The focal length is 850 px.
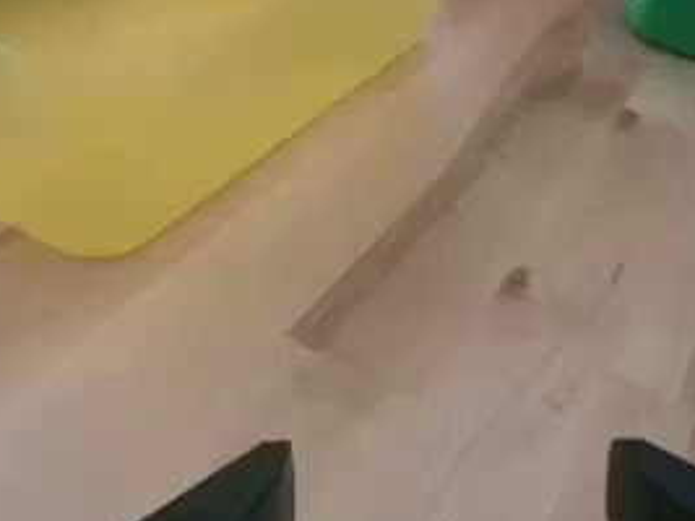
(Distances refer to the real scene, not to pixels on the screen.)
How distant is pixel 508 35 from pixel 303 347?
0.26m

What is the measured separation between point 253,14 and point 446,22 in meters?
0.20

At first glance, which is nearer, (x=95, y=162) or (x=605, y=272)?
(x=95, y=162)

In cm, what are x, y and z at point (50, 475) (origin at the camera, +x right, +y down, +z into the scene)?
(-7.0, 5.1, 19.8)

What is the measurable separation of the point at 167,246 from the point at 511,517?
5.32 inches

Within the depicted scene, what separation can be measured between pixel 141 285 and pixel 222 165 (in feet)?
0.18

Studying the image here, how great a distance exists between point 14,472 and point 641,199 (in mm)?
246

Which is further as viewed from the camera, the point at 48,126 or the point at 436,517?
the point at 48,126

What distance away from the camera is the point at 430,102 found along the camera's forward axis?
366 mm

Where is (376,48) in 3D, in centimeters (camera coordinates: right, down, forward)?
(1.3, -8.8, 36.0)

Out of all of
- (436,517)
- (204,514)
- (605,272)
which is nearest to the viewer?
(204,514)

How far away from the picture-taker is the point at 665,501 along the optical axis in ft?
0.28

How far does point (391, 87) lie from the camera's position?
372mm

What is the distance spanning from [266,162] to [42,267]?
0.09 m

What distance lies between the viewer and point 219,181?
11.52 inches

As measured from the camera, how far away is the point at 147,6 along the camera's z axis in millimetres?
396

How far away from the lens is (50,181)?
0.783 ft

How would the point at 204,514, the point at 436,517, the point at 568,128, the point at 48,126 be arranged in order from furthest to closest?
the point at 568,128, the point at 48,126, the point at 436,517, the point at 204,514

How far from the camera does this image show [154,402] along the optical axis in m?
0.22

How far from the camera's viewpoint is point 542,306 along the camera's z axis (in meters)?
0.27

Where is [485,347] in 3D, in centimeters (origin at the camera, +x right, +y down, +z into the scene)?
(4.2, 2.6, 25.1)

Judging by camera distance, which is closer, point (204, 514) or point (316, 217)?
point (204, 514)

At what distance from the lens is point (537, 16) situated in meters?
0.46
